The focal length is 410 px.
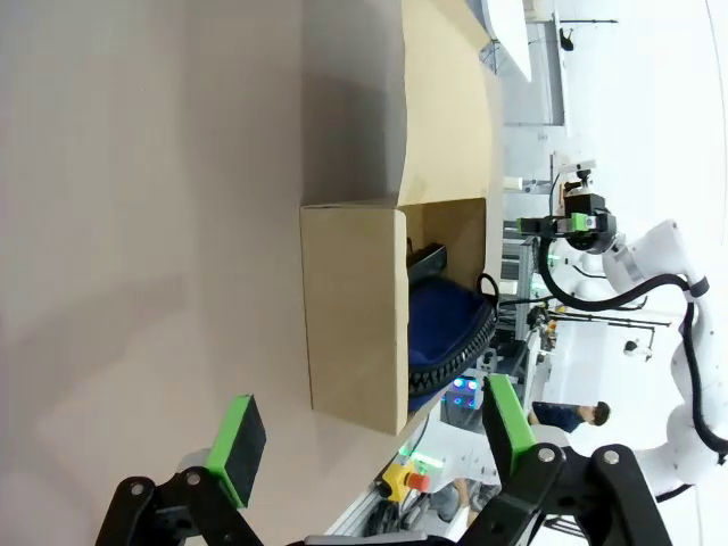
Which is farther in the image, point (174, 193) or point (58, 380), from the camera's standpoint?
point (174, 193)

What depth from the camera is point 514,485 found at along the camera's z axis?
0.285 ft

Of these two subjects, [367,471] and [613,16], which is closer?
[367,471]

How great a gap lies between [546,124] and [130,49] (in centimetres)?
357.4

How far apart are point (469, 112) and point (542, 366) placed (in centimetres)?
230.7

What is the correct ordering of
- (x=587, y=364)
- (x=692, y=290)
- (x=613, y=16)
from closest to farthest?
(x=692, y=290), (x=587, y=364), (x=613, y=16)

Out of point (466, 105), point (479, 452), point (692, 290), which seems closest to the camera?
point (466, 105)

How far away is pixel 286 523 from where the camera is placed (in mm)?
335

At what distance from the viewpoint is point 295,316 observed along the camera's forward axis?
322mm

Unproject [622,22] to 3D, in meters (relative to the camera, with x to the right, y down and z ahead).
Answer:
(2.284, -2.280, 2.625)

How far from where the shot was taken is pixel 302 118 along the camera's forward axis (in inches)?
11.86

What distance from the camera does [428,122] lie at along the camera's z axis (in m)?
0.292

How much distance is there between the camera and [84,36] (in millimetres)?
146

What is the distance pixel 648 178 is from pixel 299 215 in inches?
147.71

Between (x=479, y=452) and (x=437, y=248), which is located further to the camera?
(x=479, y=452)

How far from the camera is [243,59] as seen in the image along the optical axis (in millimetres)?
243

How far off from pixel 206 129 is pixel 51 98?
0.331ft

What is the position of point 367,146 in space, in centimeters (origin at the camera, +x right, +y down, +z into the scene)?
(0.3, -13.0, 38.8)

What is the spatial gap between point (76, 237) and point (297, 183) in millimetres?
175

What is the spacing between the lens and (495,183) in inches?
32.54

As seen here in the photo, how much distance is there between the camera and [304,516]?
0.359 meters

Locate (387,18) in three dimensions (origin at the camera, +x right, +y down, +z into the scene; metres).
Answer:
(0.025, -0.289, 0.394)

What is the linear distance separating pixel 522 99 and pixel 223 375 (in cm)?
362.4
